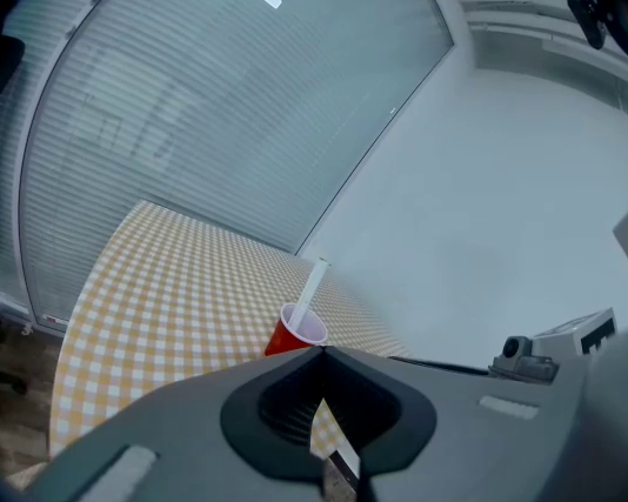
depth of the spot at pixel (275, 147) (inches) = 21.2
the spot at pixel (346, 343) → the spot at pixel (255, 349) length (inches) = 8.9
the spot at pixel (363, 182) distance from viewpoint (inches) = 28.4
the spot at pixel (261, 158) depth estimate (inches) = 21.1
